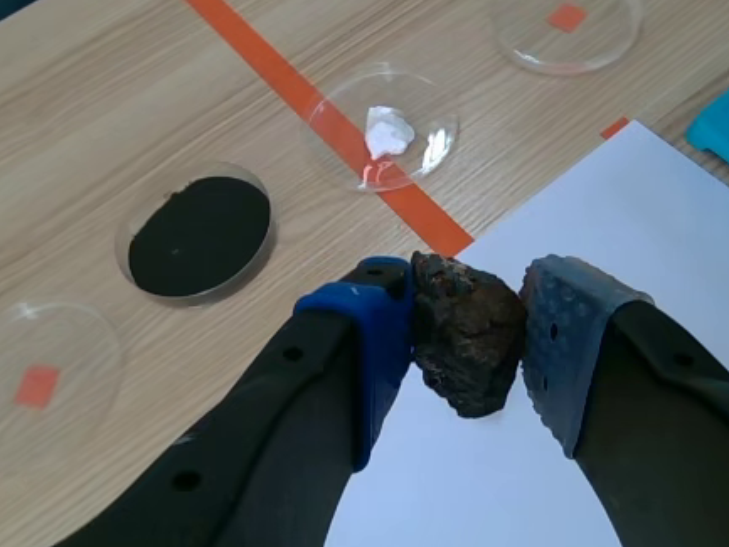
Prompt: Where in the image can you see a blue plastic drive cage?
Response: blue plastic drive cage not found

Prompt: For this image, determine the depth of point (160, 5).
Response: 48.5 cm

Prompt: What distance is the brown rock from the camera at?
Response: 13.7 cm

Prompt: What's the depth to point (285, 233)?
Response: 36.5 cm

